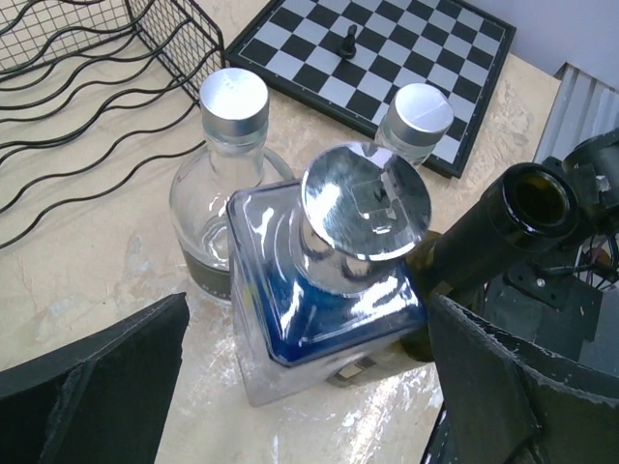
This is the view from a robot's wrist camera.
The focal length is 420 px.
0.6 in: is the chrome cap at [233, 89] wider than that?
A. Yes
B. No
A.
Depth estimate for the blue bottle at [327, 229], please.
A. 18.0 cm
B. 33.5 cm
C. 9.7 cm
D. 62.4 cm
C.
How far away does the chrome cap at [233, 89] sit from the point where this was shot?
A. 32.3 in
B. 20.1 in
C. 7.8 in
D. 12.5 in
C.
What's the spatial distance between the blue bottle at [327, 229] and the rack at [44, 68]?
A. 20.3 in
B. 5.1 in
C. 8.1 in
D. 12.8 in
A.
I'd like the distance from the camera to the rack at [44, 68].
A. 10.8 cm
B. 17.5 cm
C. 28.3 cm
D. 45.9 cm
D.
